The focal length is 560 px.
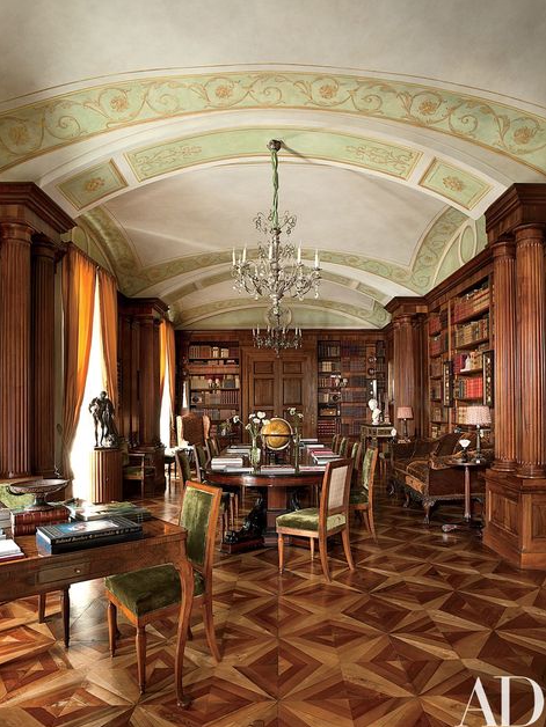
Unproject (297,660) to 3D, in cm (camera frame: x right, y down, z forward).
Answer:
(13, 161, 303)

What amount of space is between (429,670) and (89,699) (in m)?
1.69

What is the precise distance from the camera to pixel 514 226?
502cm

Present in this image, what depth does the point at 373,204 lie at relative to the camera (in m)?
7.16

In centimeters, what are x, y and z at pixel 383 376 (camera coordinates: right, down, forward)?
(265, 32, 1350)

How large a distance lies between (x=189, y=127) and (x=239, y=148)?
761mm

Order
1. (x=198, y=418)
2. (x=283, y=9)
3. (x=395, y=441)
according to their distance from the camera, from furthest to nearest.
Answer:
(x=198, y=418), (x=395, y=441), (x=283, y=9)

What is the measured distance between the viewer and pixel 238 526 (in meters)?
6.28

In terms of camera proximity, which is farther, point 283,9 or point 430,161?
point 430,161

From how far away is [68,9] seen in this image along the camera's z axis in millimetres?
3391

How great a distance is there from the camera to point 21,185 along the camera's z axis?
15.7 ft

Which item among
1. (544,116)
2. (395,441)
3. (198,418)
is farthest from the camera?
(198,418)

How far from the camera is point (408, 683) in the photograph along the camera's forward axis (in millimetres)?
2770

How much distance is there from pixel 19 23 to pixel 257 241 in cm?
537

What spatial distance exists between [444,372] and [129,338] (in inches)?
205

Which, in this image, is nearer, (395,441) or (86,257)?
(86,257)

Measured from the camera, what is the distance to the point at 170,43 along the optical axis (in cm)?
373

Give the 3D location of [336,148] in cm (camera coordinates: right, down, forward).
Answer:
(60, -203, 531)

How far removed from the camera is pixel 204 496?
308 centimetres

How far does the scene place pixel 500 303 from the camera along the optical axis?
5.28 m

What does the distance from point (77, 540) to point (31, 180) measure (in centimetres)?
372

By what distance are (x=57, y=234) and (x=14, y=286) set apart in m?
0.97

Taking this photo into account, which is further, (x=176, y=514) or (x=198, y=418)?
(x=198, y=418)
